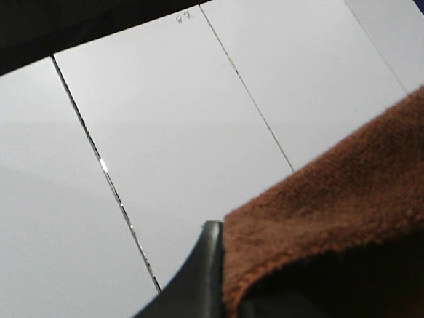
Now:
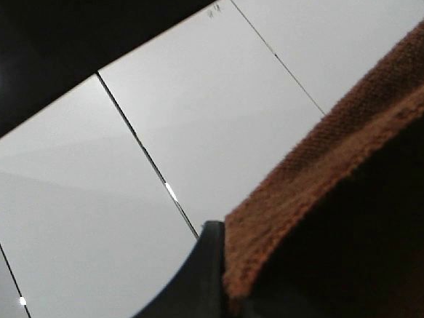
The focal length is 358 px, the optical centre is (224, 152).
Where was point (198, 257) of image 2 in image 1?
on the gripper
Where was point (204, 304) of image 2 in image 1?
on the gripper
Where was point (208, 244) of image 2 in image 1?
on the gripper
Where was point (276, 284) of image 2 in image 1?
on the gripper
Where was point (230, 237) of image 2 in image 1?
on the gripper
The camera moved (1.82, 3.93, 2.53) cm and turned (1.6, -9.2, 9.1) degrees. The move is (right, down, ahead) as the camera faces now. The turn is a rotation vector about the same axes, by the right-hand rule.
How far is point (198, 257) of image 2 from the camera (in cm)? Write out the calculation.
Match in image 1: it moves with the camera, so can't triangulate
Depth ≈ 9.3 cm
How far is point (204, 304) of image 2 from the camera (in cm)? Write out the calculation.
Match in image 1: it moves with the camera, so can't triangulate
Depth ≈ 7.1 cm
